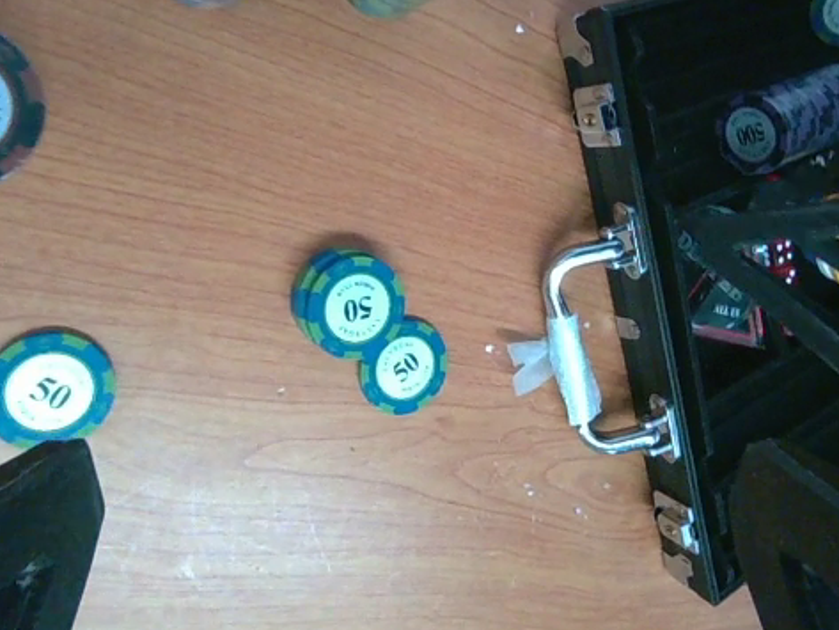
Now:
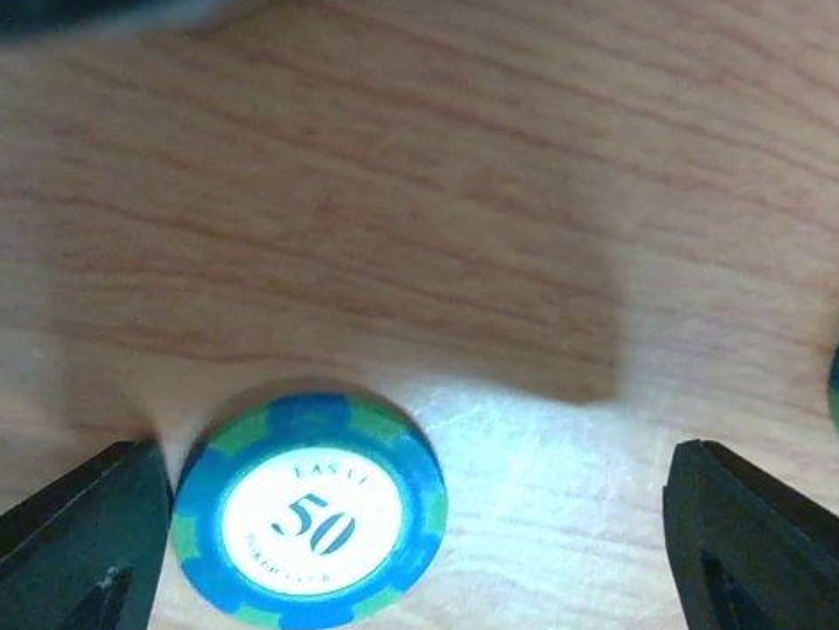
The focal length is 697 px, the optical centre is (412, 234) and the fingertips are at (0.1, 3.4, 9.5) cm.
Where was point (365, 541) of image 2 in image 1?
[76, 399]
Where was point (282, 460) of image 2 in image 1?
[32, 362]
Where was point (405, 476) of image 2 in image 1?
[91, 365]
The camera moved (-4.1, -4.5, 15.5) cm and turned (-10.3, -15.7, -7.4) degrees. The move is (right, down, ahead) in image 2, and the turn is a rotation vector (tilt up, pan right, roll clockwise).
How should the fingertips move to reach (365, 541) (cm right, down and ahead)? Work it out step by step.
In image 1: (76, 399)
Lens distortion: small
Without the rotation = (76, 399) rotated by (10.3, 15.7, 7.4) degrees = (284, 234)
Shift in y = 234 - 541 = -307 px
Pixels from centre = 234 - 234 = 0 px
Depth = (focal length * move down - pixels from centre * move ahead) / shift = (697 * (-4.5) - 0 * 15.5) / (-307) = (-3136.5 - 0) / (-307) = -3136.5 / (-307) = 10.2 cm
Right of the camera = (x - centre x) * depth / focal length = (365 - 412) * 10.2 / 697 = -0.7 cm
Down from the camera = (y - centre y) * depth / focal length = (541 - 234) * 10.2 / 697 = 4.5 cm
From the fingertips = (right, down, depth) - fingertips = (-0.7, 4.5, 10.2) - (0.1, 3.4, 9.5) = (-0.8, 1.1, 0.7) cm
If I closed now, would that point be between the fingertips? maybe
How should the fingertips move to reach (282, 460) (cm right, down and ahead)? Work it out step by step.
In image 1: (32, 362)
Lens distortion: small
Without the rotation = (32, 362) rotated by (10.3, 15.7, 7.4) degrees = (251, 196)
Shift in y = 196 - 460 = -264 px
Pixels from centre = 196 - 234 = -38 px
Depth = (focal length * move down - pixels from centre * move ahead) / shift = (697 * (-4.5) - (-38) * 15.5) / (-264) = (-3136.5 - (-589)) / (-264) = -2547.5 / (-264) = 9.6 cm
Right of the camera = (x - centre x) * depth / focal length = (282 - 412) * 9.6 / 697 = -1.8 cm
Down from the camera = (y - centre y) * depth / focal length = (460 - 234) * 9.6 / 697 = 3.1 cm
From the fingertips = (right, down, depth) - fingertips = (-1.8, 3.1, 9.6) - (0.1, 3.4, 9.5) = (-1.9, -0.3, 0.1) cm
If I closed now, would that point be between the fingertips? yes
